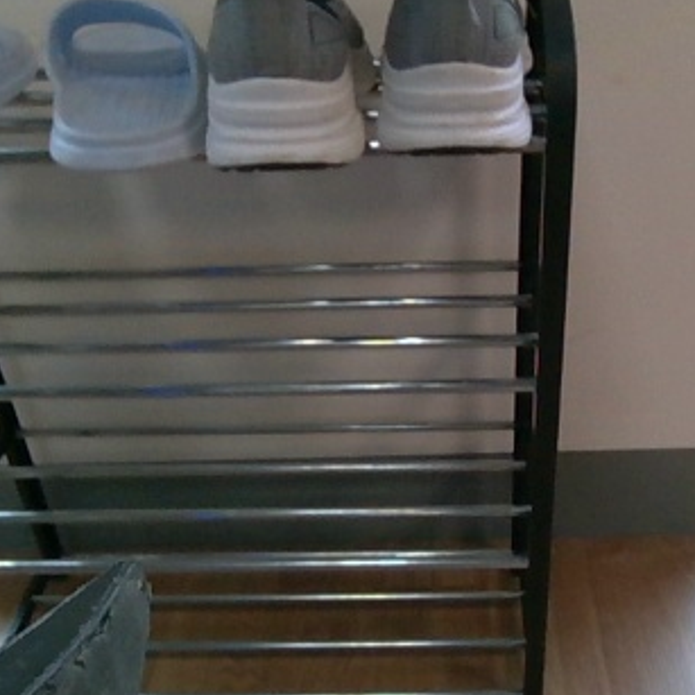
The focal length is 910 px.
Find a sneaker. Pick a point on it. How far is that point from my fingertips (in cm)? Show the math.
Where the fingertips would meet: pixel (521, 593), depth ≈ 10.0 cm
Sneaker: pixel (458, 57), depth ≈ 50.9 cm
Forward = object depth - fingertip depth = 50.9 - 10.0 = 40.9 cm
Right of the fingertips ≈ -0.3 cm
Down from the fingertips ≈ -21.1 cm
Distance = √(forward² + right² + down²) = √(40.9² + (-0.3)² + (-21.1)²) = 46.0 cm
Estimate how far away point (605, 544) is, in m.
0.990
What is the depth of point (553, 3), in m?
0.538
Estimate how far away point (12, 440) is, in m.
0.844
